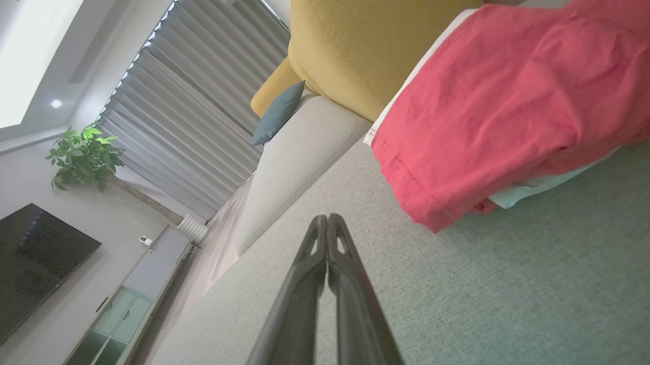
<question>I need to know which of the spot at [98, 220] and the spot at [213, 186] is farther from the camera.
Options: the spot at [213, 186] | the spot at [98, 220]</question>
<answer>the spot at [213, 186]</answer>
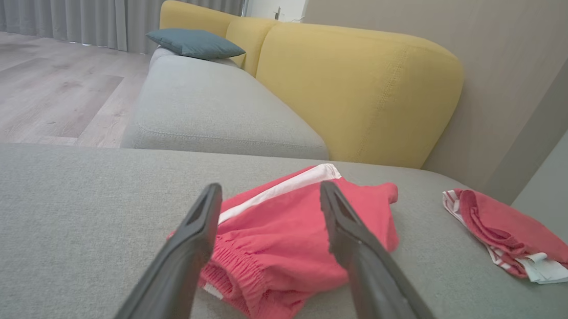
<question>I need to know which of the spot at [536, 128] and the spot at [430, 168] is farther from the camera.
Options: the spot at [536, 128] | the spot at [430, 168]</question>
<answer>the spot at [430, 168]</answer>
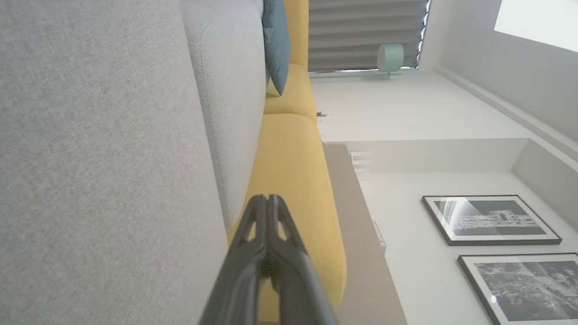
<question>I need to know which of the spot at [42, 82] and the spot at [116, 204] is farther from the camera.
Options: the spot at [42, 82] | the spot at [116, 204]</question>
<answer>the spot at [116, 204]</answer>
